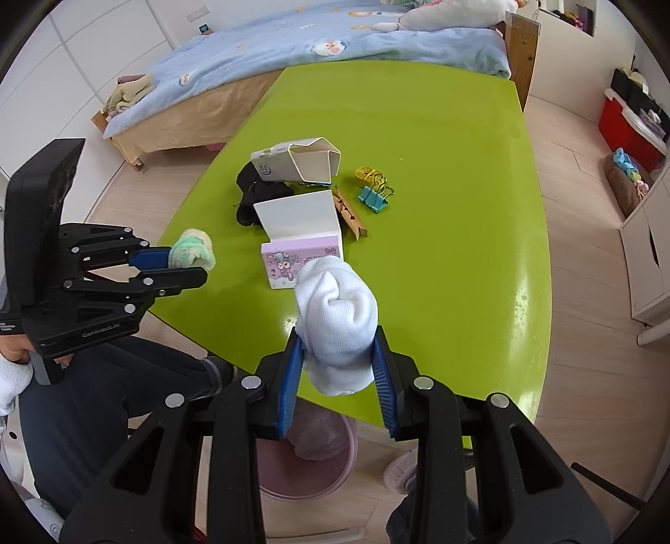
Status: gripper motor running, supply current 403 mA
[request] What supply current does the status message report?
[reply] 403 mA
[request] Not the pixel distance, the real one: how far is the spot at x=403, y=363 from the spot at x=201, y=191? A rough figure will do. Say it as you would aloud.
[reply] thirteen inches
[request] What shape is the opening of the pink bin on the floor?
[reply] The bin's opening is round.
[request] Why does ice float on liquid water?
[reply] Ice is less dense than liquid water because water expands as it freezes.
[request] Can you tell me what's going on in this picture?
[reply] Black grippers hold rolled-up fabric items near a shiny green table with small boxes and clips on it, in a bedroom with a bed in the background.
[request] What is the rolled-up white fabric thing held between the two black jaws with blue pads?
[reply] A rolled-up sock
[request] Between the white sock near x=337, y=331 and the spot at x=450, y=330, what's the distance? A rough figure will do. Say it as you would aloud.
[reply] five inches
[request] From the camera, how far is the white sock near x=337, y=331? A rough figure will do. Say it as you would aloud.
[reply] four inches
